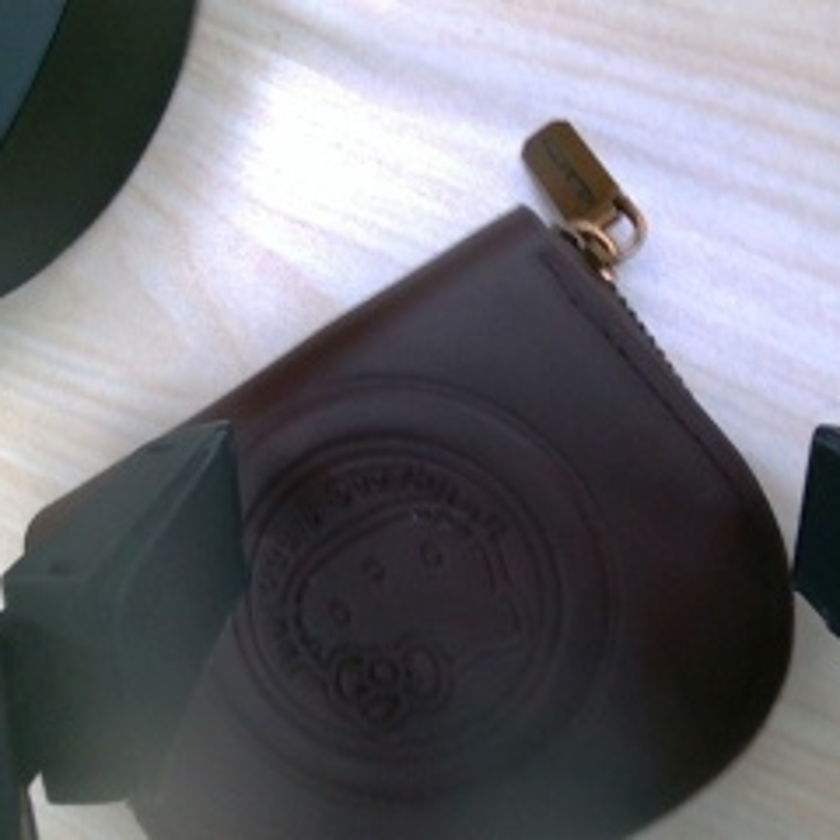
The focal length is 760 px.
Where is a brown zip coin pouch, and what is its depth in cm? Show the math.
Position in the image: (495, 670)
Edge pixels: (248, 525), (776, 521)
Span in pixels = √((776 - 248)² + (525 - 521)²) = 528 px
Real span ≈ 7.4 cm
Depth = focal length × real span / span in pixels = 760 × 7.4 / 528 = 10.7 cm
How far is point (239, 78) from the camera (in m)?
0.14
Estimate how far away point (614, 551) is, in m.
0.10
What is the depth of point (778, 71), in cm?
12.5
